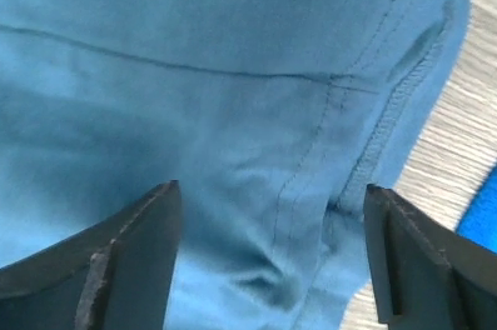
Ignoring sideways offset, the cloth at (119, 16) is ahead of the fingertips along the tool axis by 2 cm.
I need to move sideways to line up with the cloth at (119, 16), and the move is 4 cm to the left.
